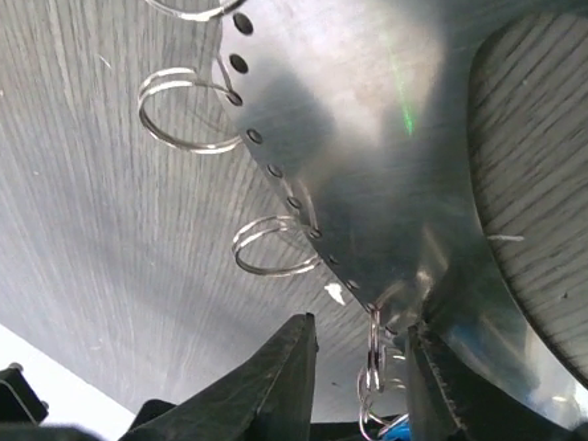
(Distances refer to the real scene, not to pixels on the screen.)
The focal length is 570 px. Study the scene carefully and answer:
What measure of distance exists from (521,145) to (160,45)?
76 millimetres

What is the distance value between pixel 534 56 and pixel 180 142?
93 mm

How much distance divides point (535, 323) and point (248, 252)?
0.087m

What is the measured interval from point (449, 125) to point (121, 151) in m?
0.109

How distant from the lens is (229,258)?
18.6cm

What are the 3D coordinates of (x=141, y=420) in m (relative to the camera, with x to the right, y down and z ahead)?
(-0.051, 0.068, 0.196)

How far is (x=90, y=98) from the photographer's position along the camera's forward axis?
160 mm

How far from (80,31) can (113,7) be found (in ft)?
0.060

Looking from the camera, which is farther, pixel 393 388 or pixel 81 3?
pixel 393 388

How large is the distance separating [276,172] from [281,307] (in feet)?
0.240

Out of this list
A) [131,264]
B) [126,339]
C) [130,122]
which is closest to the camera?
[130,122]

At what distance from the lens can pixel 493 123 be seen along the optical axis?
0.088 m

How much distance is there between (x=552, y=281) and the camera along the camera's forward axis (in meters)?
0.105

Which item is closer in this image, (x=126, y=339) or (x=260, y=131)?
(x=260, y=131)

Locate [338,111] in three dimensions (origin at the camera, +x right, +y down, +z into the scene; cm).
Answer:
(0.8, -2.0, 10.6)

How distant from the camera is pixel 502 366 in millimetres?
137

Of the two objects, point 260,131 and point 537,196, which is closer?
point 537,196

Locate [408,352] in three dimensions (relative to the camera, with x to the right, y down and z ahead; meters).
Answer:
(0.025, 0.029, 0.121)

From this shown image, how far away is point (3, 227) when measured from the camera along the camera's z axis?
12.61 inches

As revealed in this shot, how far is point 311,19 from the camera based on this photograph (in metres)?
0.094

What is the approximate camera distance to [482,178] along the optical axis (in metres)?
0.098

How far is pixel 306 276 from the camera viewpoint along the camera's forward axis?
16.4 centimetres

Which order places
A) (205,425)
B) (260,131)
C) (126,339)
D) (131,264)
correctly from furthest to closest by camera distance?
(126,339)
(131,264)
(260,131)
(205,425)
